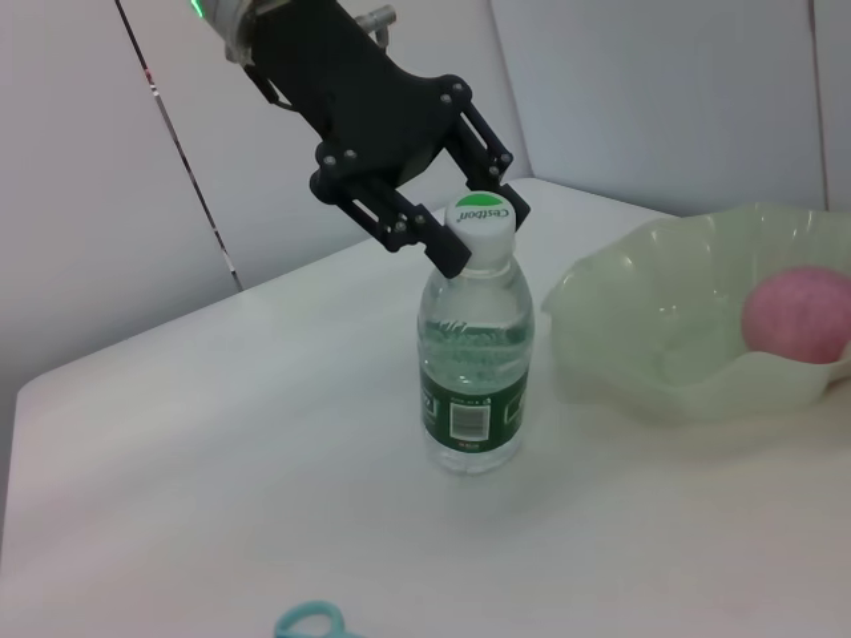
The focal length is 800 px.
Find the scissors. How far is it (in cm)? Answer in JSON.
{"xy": [317, 608], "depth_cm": 41.1}
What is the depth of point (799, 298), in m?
0.443
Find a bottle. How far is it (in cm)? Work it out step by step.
Position in the image: (476, 315)
Opposite edges: (419, 332), (533, 332)
Apparent size = 533 - 419 = 114 px
Actual size: about 6.1 cm
Depth = focal length * actual size / apparent size = 800 * 6.1 / 114 = 42.8 cm
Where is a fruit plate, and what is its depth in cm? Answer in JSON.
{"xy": [645, 313], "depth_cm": 55.2}
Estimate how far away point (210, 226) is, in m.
0.860
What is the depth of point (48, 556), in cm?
51.9
